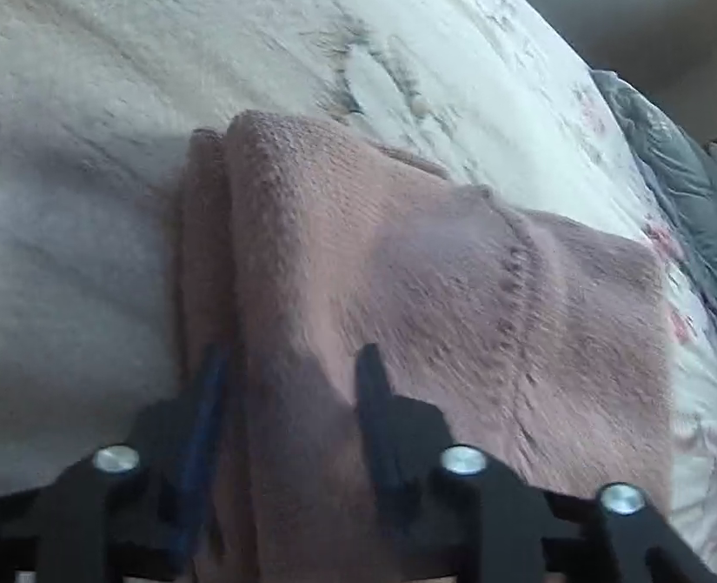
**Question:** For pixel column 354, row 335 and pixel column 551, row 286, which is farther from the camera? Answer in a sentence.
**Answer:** The farther one is pixel column 551, row 286.

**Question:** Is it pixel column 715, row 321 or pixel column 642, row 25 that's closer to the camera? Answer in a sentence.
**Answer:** Pixel column 715, row 321 sits closer.

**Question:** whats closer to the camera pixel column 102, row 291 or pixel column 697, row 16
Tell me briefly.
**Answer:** Pixel column 102, row 291, by the look of it.

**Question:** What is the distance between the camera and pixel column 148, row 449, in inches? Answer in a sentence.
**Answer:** The camera is 3.2 inches from pixel column 148, row 449.

